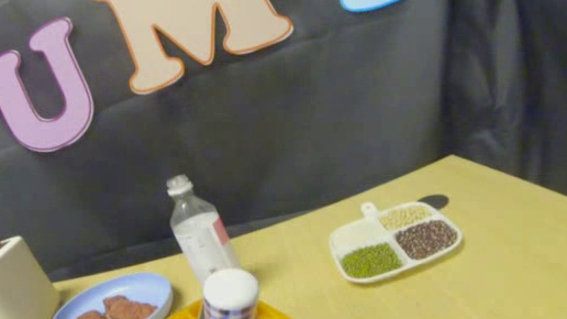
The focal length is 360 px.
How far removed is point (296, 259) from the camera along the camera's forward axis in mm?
513

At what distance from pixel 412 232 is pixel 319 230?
0.582 feet

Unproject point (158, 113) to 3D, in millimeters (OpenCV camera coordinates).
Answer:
(-264, -113, 731)

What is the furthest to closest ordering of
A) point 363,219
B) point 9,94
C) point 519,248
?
point 9,94
point 363,219
point 519,248

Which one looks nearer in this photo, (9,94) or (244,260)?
(244,260)

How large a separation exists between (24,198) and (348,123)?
0.81 meters

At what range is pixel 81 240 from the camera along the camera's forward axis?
774 mm

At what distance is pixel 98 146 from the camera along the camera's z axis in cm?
73.3

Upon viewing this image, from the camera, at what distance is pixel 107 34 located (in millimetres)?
677

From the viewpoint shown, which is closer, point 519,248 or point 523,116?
point 519,248

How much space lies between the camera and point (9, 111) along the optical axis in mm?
683

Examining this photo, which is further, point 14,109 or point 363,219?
point 14,109

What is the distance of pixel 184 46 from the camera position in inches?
27.57

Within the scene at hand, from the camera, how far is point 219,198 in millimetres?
786

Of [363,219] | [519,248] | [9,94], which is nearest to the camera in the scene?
[519,248]

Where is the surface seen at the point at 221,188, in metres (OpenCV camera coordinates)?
(-0.135, 0.074, 0.781)

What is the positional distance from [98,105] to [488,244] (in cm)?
78.3

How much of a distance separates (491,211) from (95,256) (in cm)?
86.6

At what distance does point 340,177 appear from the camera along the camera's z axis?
0.77 meters

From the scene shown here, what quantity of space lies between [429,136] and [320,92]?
254 millimetres

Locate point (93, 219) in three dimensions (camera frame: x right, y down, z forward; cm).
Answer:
(-45.0, 16.7, 76.7)

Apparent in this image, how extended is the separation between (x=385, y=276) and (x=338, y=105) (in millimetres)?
449

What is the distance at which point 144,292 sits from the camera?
495 millimetres
